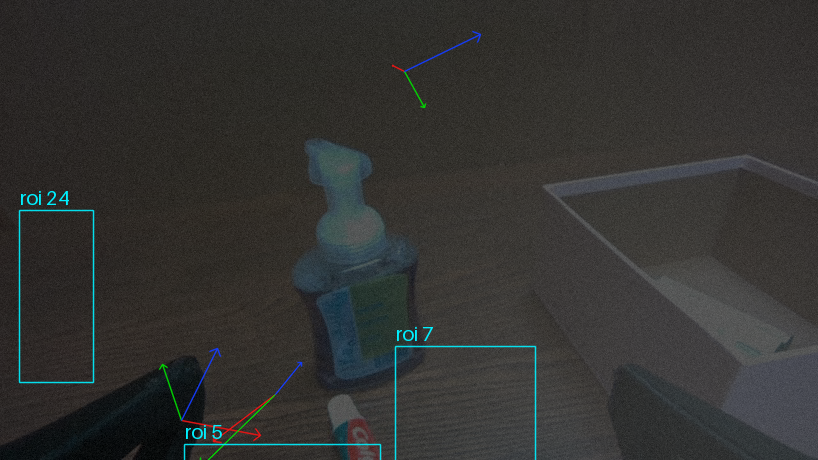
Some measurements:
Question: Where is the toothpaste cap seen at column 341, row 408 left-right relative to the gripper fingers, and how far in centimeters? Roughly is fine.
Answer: To be in line with the toothpaste cap seen at column 341, row 408, the fingertips should slide 4 centimetres left.

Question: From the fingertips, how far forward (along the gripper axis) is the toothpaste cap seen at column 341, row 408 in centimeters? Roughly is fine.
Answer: Looking down the gripper's axis, the fingertips are behind the toothpaste cap seen at column 341, row 408 by 12 centimetres.

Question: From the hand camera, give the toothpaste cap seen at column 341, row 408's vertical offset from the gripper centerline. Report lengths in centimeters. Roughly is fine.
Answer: In the tool frame, the toothpaste cap seen at column 341, row 408's up/down displacement from the approach line is 15 centimetres down.

